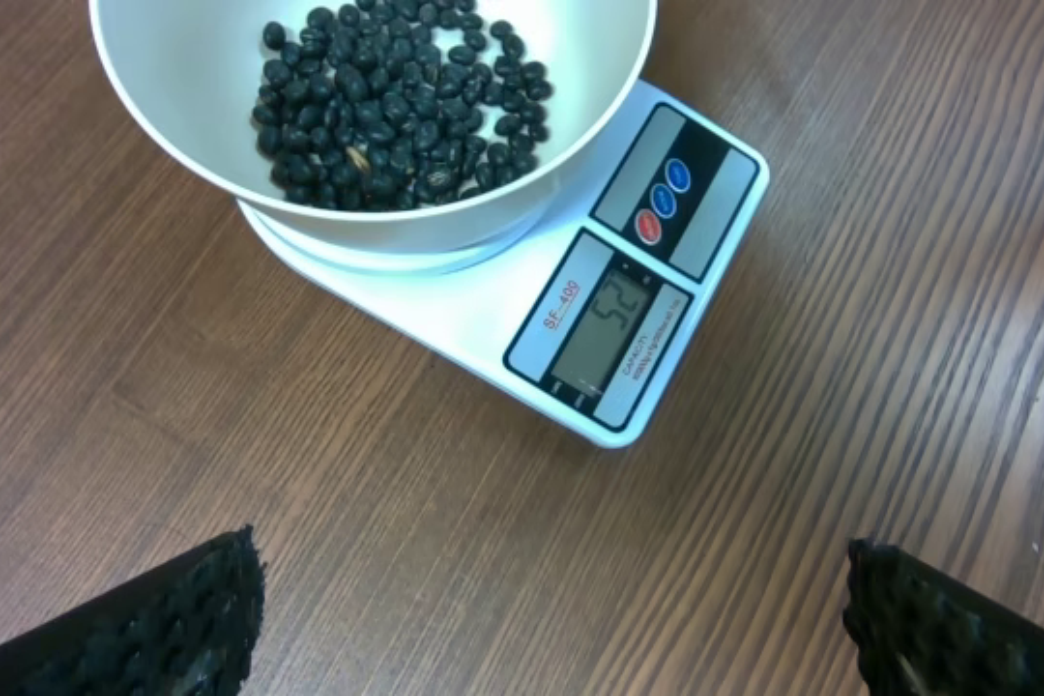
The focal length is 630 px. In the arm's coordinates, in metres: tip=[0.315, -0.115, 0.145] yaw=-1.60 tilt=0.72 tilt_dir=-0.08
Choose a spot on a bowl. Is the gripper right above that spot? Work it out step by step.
Bowl: pixel (182, 51)
Going straight down, the gripper lands at: (546, 538)
Error right in the image ~ -0.125 m
Error up in the image ~ 0.156 m
Image right, in the arm's axes = (cos(yaw), sin(yaw)) = (cos(-1.60), sin(-1.60)) = (-0.029, -1.000)
Image up, in the arm's axes = (-sin(yaw), cos(yaw)) = (1.000, -0.029)
Move = error right * image right + error up * image up = -0.125 * (-0.029, -1.000) + 0.156 * (1.000, -0.029) = (0.160, 0.120) m
Goal = tip + move = (0.315, -0.115) + (0.160, 0.120) = (0.475, 0.005) m
Length of the move = sqrt(0.160**2 + 0.120**2) = 0.200 m
Lined up (within 0.02 m)? 0.200 >= 0.02, so no
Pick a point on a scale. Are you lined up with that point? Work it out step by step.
Scale: pixel (559, 308)
Going straight down, the gripper lands at: (546, 538)
Error right in the image ~ 0.003 m
Error up in the image ~ 0.090 m
Image right, in the arm's axes = (cos(yaw), sin(yaw)) = (cos(-1.60), sin(-1.60)) = (-0.029, -1.000)
Image up, in the arm's axes = (-sin(yaw), cos(yaw)) = (1.000, -0.029)
Move = error right * image right + error up * image up = 0.003 * (-0.029, -1.000) + 0.090 * (1.000, -0.029) = (0.090, -0.006) m
Goal = tip + move = (0.315, -0.115) + (0.090, -0.006) = (0.405, -0.121) m
Length of the move = sqrt(0.090**2 + (-0.006)**2) = 0.090 m
Lined up (within 0.02 m)? 0.090 >= 0.02, so no
